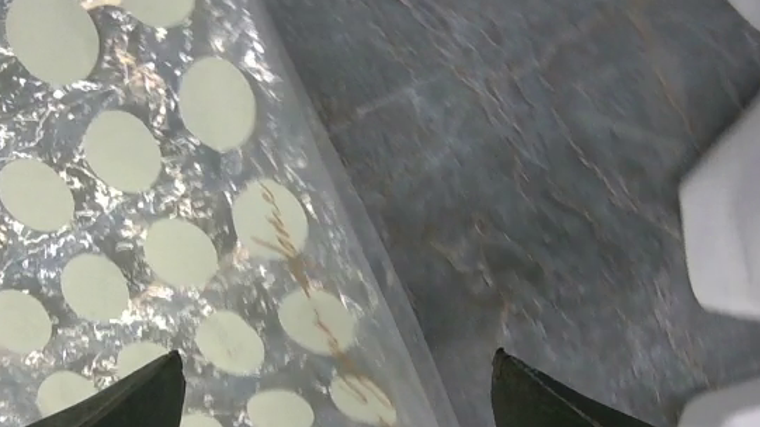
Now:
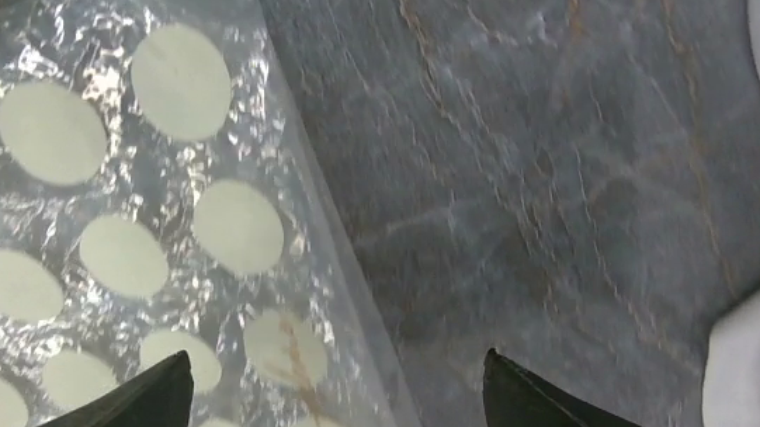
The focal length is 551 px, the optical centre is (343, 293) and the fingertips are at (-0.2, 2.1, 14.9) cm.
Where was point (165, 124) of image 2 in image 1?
[147, 15]
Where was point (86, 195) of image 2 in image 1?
[87, 95]
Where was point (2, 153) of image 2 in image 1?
[12, 63]
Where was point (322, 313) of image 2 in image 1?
[299, 179]
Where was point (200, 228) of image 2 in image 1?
[185, 112]
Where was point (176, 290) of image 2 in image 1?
[169, 177]
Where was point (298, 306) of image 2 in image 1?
[277, 174]
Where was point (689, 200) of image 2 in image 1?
[637, 55]
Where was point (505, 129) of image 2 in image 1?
[451, 3]
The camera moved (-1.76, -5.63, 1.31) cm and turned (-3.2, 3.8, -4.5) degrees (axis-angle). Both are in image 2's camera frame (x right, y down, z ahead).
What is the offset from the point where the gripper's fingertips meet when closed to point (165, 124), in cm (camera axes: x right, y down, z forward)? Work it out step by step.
Match in image 1: (147, 15)
Lens distortion: small
Corrected for the turn = (147, 15) rotated by (3.2, -3.8, 4.5) degrees = (123, -50)
Parallax in y = -50 − 124 = -174 px
Pixels from centre = -50 − 293 = -343 px
Depth = (focal length × move down − pixels from centre × move ahead) / parallax = (551 × (-5.63) − (-343) × 1.31) / (-174) = (-3102.13 − (-449.33)) / (-174) = -2652.8 / (-174) = 15.2 cm
Right of the camera = (x − centre x) × depth / focal length = (165 − 343) × 15.2 / 551 = -4.9 cm
Down from the camera = (y − centre y) × depth / focal length = (124 − 293) × 15.2 / 551 = -4.7 cm
Offset = (right, down, depth) − fingertips = (-4.9, -4.7, 15.2) − (-0.2, 2.1, 14.9) = (-4.7, -6.8, 0.3) cm
Between the fingers? no
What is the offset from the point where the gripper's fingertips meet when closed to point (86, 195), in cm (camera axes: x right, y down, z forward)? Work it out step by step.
Match in image 1: (87, 95)
Lens distortion: small
Corrected for the turn = (87, 95) rotated by (3.2, -3.8, 4.5) degrees = (53, 30)
Parallax in y = 30 − 195 = -165 px
Pixels from centre = 30 − 293 = -263 px
Depth = (focal length × move down − pixels from centre × move ahead) / parallax = (551 × (-5.63) − (-263) × 1.31) / (-165) = (-3102.13 − (-344.53)) / (-165) = -2757.6 / (-165) = 16.7 cm
Right of the camera = (x − centre x) × depth / focal length = (86 − 343) × 16.7 / 551 = -7.8 cm
Down from the camera = (y − centre y) × depth / focal length = (195 − 293) × 16.7 / 551 = -3.0 cm
Offset = (right, down, depth) − fingertips = (-7.8, -3.0, 16.7) − (-0.2, 2.1, 14.9) = (-7.6, -5.1, 1.8) cm
Between the fingers? no
